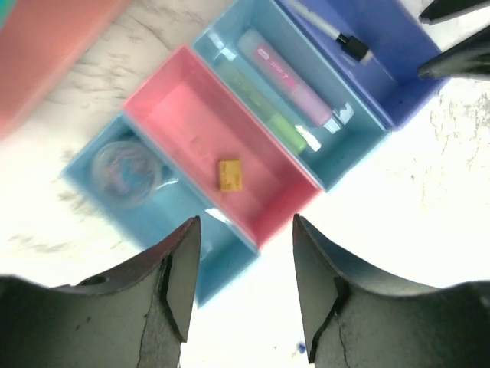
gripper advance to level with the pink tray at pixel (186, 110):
173 mm
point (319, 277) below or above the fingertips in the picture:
Below
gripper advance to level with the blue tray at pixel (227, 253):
63 mm
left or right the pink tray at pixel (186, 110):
Left
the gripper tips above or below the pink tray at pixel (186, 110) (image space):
Below
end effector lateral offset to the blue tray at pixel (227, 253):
Left: 21 mm
